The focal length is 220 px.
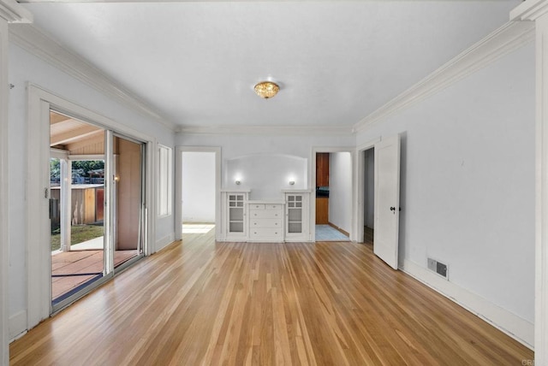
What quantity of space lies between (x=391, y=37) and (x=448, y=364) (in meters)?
2.61

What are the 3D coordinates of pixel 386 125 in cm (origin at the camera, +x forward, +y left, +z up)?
(385, -195, 100)

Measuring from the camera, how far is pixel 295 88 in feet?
9.73

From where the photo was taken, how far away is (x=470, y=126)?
7.55 feet

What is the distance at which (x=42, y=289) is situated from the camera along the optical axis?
2037 millimetres

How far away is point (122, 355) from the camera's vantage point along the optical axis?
1659 mm

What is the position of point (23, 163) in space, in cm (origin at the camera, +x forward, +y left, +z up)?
(188, 213, 16)

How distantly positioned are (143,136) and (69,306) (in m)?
2.52

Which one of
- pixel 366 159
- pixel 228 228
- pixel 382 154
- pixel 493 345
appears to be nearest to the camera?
pixel 493 345

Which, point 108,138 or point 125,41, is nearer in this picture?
point 125,41

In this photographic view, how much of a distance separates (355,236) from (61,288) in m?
4.94

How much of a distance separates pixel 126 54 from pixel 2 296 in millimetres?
2158

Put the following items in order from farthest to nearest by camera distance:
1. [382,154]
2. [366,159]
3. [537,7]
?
[366,159]
[382,154]
[537,7]

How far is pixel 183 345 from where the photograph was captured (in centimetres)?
175

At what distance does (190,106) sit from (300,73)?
204 cm

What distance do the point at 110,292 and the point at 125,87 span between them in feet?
8.54

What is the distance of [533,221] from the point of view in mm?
1741

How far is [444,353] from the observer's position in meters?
1.70

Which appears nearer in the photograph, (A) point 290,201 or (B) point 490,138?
(B) point 490,138

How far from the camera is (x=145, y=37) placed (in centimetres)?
194

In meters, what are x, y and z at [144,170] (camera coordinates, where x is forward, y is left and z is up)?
(3.95, 2.31, 0.22)

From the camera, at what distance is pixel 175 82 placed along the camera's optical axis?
282 cm

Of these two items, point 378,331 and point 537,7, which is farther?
point 378,331
